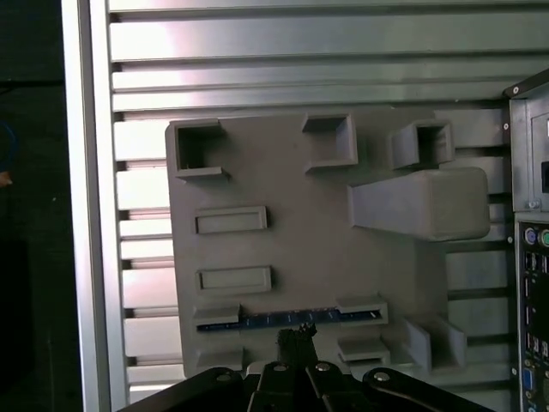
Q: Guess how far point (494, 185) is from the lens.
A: 11.0 inches
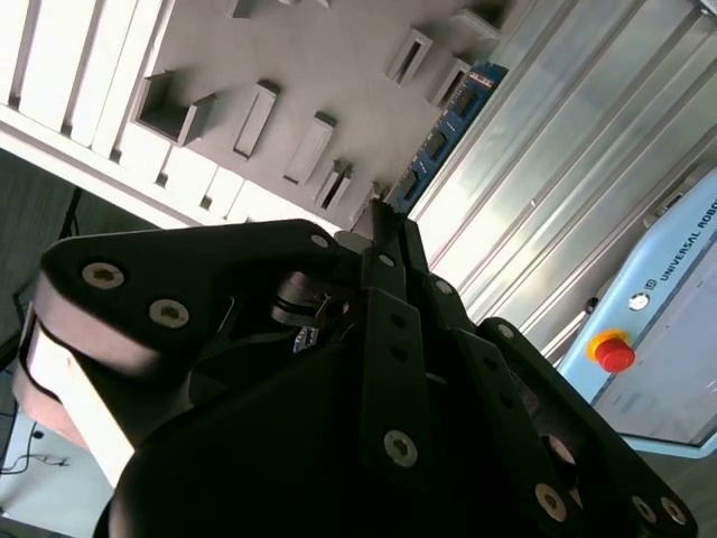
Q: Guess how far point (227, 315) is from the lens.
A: 4.1 inches
